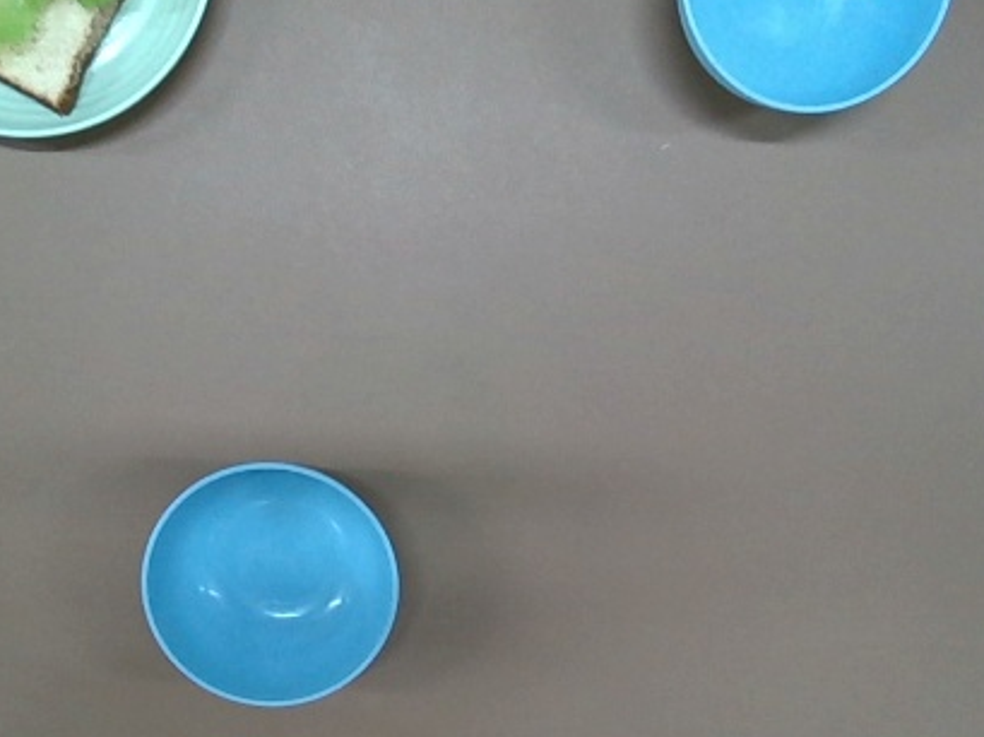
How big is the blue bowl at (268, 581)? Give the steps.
Physical size ≈ 13.6 cm
Edge pixels: (181, 494), (360, 673)
Size in the image = sqrt((360 - 181)^2 + (673 - 494)^2) = 253 px
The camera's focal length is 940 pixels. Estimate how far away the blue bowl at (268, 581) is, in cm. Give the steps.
Depth = focal length * physical size / size in the image = 940 * 13.6 / 253 = 50.5 cm
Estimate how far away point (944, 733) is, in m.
0.575
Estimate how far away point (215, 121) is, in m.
0.496
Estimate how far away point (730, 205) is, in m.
0.512
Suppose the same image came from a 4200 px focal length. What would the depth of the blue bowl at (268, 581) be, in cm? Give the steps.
Depth = focal length * physical size / size in the image = 4200 * 13.6 / 253 = 225.8 cm
